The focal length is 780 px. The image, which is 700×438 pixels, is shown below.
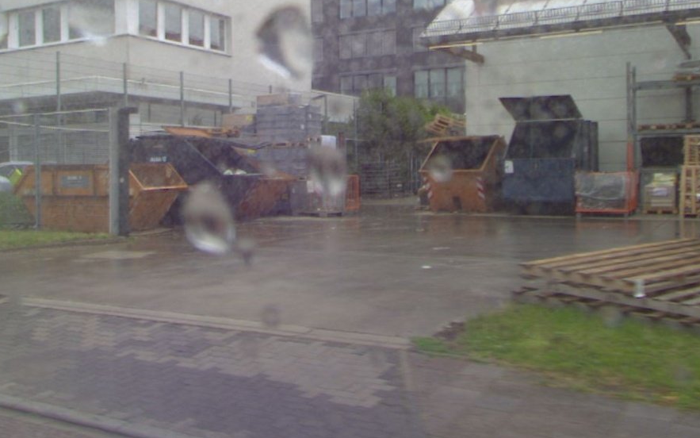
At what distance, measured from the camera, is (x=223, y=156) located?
1973 centimetres

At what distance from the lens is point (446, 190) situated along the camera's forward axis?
869 inches

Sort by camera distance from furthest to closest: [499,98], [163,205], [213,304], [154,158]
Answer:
[499,98], [154,158], [163,205], [213,304]

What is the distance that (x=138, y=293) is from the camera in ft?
30.0

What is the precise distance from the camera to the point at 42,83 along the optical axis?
2509 cm

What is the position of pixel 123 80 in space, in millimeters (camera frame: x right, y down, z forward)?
(-7488, -4381, 24940)

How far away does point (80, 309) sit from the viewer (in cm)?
820

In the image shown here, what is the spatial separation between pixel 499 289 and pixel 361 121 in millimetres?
26361

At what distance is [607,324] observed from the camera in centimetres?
685

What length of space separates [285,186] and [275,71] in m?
13.9

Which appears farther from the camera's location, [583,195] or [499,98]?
[499,98]

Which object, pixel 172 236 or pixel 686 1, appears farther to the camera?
pixel 686 1

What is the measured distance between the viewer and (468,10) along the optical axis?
25845 mm

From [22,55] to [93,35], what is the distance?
3.50m

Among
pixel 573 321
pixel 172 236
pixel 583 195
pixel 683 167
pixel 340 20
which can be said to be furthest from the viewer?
pixel 340 20

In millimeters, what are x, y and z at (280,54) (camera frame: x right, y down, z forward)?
(-3140, -7069, 34336)

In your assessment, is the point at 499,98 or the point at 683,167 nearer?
the point at 683,167

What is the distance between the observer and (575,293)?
751cm

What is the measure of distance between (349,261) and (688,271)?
197 inches

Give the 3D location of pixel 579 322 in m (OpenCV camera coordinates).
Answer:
(1.96, 0.85, 7.00)

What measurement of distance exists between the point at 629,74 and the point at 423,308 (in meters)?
16.8

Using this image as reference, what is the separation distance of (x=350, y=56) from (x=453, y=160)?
43868 millimetres

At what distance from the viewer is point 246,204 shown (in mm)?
20374
